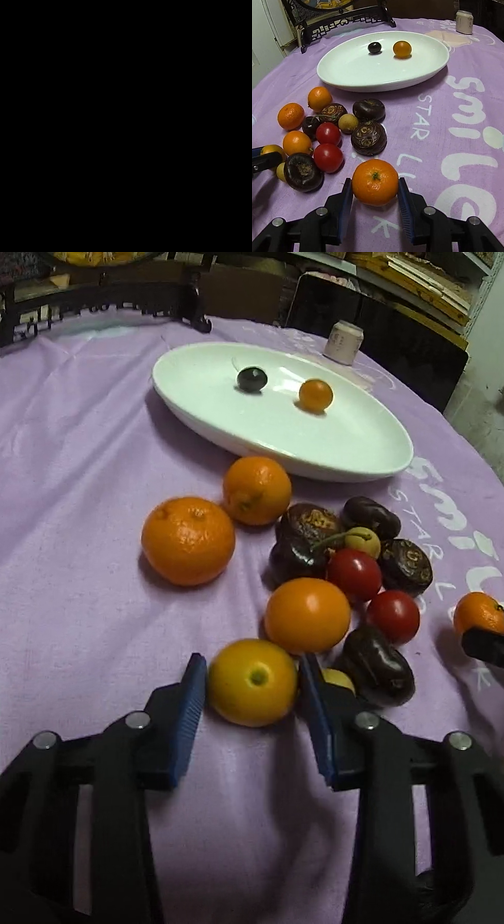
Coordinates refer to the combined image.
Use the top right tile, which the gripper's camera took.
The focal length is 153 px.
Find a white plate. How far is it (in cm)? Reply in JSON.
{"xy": [353, 73], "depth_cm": 26.5}
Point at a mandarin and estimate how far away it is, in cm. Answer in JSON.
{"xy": [375, 185], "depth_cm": 10.5}
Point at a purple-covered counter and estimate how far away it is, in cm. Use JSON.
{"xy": [465, 155], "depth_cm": 14.5}
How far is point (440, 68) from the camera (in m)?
0.188
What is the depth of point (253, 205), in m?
0.144
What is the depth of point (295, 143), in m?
0.162
